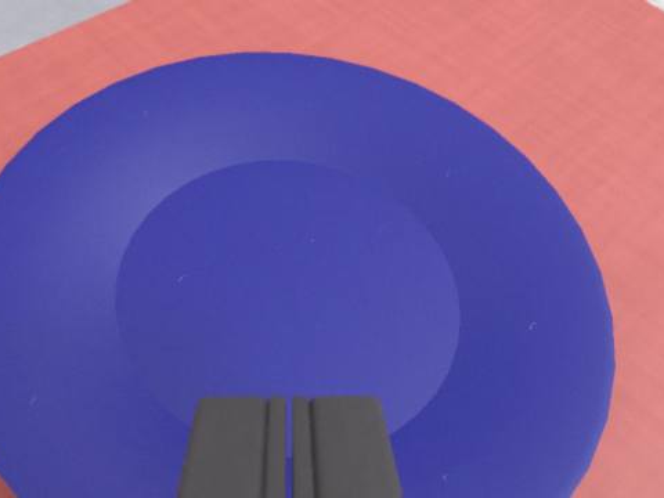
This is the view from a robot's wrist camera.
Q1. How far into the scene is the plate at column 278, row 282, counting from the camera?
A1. 19.4 centimetres

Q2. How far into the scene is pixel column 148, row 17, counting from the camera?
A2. 26.0 centimetres

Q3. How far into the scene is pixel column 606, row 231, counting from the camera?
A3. 23.1 centimetres

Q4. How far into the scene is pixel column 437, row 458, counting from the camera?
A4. 16.6 centimetres

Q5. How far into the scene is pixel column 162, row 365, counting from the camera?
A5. 17.4 centimetres

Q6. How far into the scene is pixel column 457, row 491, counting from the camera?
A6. 15.9 centimetres

